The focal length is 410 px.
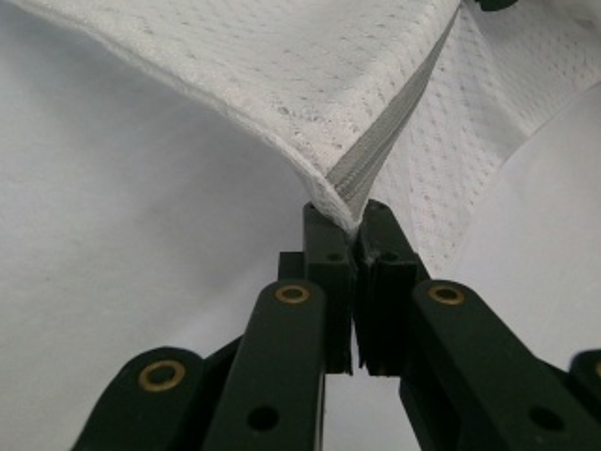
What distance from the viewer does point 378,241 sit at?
3.48 inches

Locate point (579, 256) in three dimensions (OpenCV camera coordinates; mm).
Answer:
(135, 15, 196)

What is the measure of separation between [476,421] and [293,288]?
0.121ft

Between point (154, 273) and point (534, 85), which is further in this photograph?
point (534, 85)

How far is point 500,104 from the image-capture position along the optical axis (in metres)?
0.20

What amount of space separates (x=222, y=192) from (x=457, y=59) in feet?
0.45

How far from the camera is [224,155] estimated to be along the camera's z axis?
137mm

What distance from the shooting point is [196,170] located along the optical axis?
0.434 ft

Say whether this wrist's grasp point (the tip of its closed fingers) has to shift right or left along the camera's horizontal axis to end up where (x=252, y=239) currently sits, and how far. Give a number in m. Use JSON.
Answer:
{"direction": "left", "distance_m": 0.026}

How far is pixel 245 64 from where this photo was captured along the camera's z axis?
0.12 metres

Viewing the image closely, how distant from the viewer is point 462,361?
5.5 centimetres

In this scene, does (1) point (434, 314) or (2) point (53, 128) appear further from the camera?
(2) point (53, 128)

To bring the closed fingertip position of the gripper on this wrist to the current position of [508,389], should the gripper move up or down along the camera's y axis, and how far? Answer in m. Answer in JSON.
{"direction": "down", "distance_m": 0.018}

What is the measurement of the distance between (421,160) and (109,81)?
0.12 metres

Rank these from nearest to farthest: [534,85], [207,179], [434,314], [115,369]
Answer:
[434,314]
[115,369]
[207,179]
[534,85]

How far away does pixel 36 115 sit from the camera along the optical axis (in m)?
0.12

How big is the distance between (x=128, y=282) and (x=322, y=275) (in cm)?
6.3

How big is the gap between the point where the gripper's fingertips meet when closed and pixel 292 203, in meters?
0.03

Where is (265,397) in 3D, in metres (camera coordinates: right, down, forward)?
(-0.004, 0.022, 0.051)

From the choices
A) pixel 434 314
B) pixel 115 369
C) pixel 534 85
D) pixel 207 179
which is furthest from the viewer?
pixel 534 85

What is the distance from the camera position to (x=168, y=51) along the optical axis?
10.8cm

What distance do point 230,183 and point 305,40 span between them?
55 millimetres

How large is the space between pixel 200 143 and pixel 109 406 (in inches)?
3.83

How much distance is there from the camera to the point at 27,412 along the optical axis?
99mm

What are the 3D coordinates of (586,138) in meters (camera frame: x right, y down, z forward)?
(0.160, -0.049, 0.225)

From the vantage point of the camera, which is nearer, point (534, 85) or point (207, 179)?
point (207, 179)

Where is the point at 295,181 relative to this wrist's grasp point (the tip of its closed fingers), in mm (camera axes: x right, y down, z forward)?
(-12, -18, 32)
